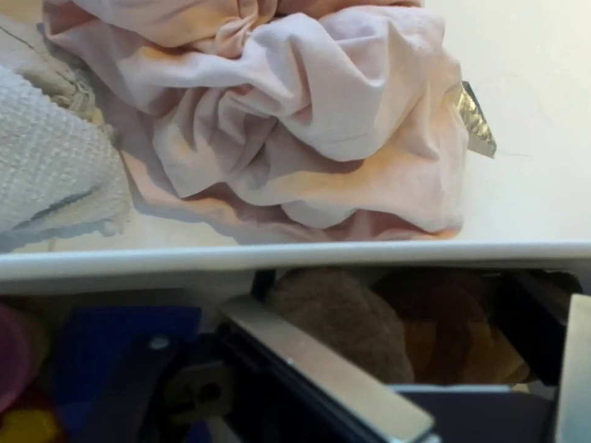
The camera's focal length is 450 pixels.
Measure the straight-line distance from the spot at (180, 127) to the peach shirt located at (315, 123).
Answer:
Approx. 74 mm.
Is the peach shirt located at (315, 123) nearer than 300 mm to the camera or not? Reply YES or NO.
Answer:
YES.
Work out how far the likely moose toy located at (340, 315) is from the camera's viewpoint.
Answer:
Approx. 139 mm.
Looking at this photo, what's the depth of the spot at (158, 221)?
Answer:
Approx. 263 mm.
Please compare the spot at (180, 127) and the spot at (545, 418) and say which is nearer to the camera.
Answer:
The spot at (545, 418).
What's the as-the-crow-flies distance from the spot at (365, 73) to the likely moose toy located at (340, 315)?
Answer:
Approx. 108 mm.
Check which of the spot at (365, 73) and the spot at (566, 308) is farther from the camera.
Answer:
The spot at (365, 73).
